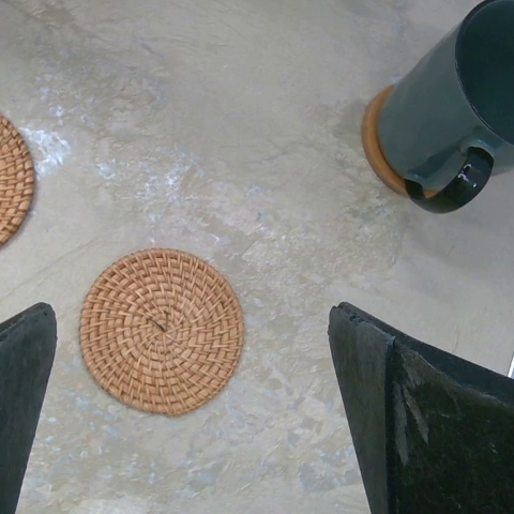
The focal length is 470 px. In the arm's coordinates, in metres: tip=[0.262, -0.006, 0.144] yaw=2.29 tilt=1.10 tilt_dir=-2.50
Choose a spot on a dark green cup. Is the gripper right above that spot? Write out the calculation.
Dark green cup: at (500, 90)
Where the gripper would land: (160, 332)
Offset right in the picture ≈ 0.218 m
Offset up in the picture ≈ 0.158 m
Picture right, in the arm's axes = (cos(yaw), sin(yaw)) = (cos(2.29), sin(2.29)) = (-0.659, 0.752)
Picture up, in the arm's axes = (-sin(yaw), cos(yaw)) = (-0.752, -0.659)
Move = offset right × picture right + offset up × picture up = 0.218 × (-0.659, 0.752) + 0.158 × (-0.752, -0.659) = (-0.262, 0.060) m
New position = tip + move = (0.262, -0.006) + (-0.262, 0.060) = (0.000, 0.054) m
Distance to move = √((-0.262)² + 0.060²) = 0.269 m
Lined up (within 0.02 m)? 0.269 ≥ 0.02, so no
